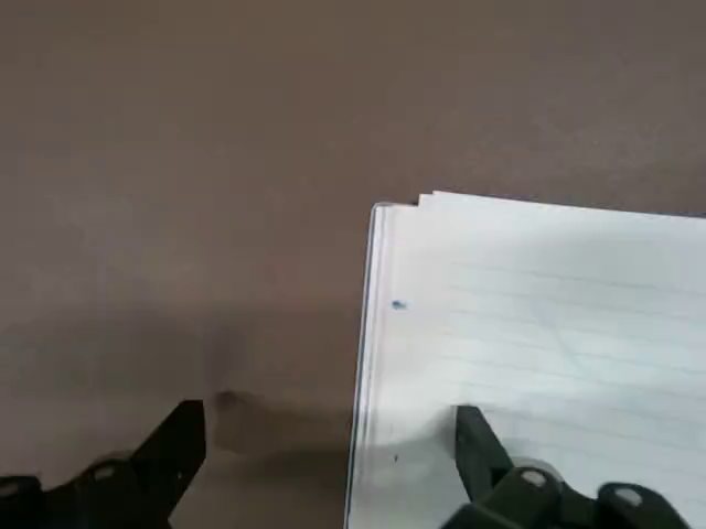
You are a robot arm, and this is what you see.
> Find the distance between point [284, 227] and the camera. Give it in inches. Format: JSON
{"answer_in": 6.1}
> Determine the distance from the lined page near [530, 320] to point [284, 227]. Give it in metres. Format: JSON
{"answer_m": 0.091}
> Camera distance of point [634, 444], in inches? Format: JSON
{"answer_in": 5.5}
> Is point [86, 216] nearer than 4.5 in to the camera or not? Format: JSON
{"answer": false}
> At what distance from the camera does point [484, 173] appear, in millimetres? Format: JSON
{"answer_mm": 148}
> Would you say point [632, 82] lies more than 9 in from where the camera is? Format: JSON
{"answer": false}
